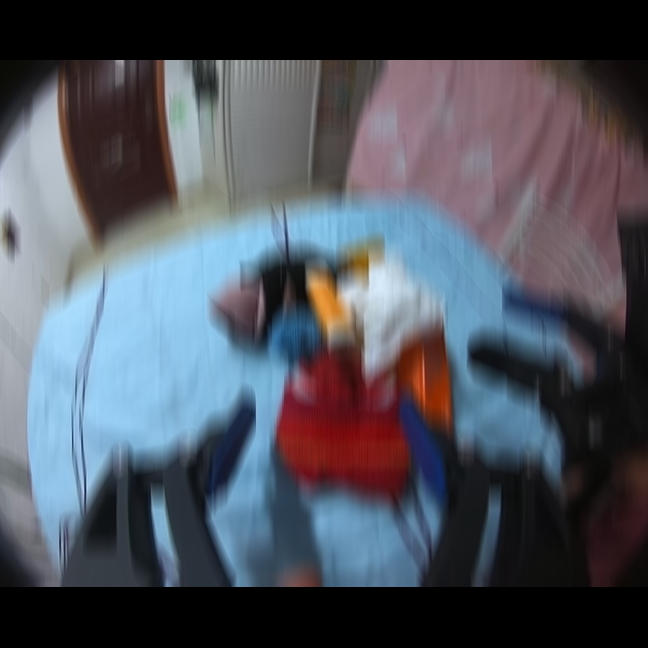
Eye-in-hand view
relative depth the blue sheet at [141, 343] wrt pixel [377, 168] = -1.1 m
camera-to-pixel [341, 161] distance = 1.9 m
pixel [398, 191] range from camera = 1.3 m
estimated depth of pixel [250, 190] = 1.6 m
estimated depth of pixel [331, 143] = 1.7 m
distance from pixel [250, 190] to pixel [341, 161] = 1.0 m
